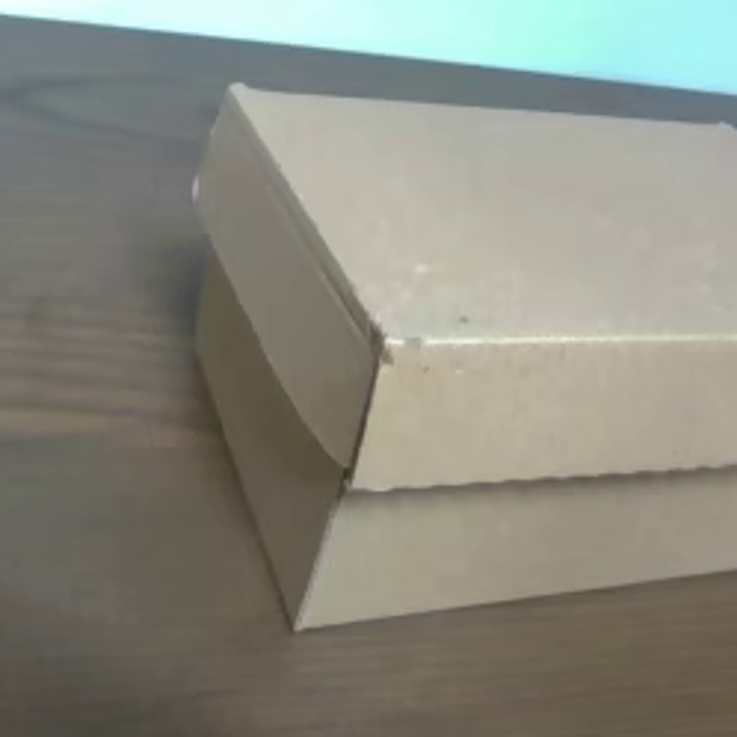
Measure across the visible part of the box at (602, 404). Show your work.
Actual span ~ 15.4 cm
Endpoints: (597, 118), (606, 583)
Span in pixels = sqrt((606 - 597)**2 + (583 - 118)**2) = 465 px
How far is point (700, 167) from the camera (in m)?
0.31
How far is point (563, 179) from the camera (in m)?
0.28
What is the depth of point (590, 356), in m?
0.22
